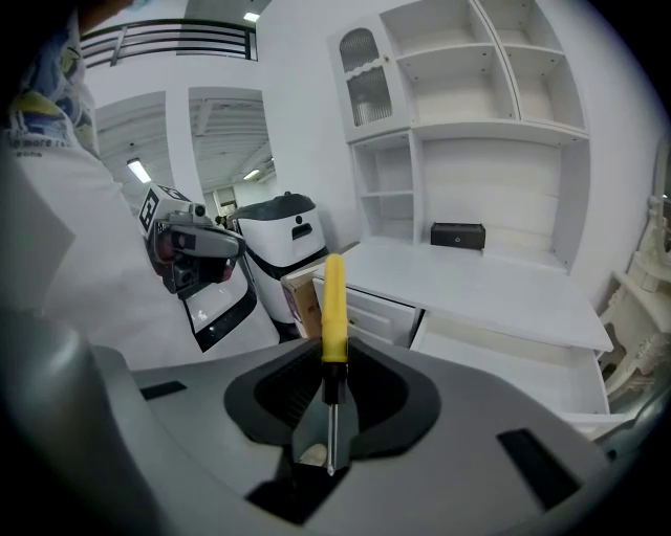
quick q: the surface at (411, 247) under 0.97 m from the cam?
Yes.
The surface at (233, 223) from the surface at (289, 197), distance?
0.438 m.
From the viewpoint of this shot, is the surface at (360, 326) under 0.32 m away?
No.
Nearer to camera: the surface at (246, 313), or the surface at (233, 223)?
The surface at (246, 313).
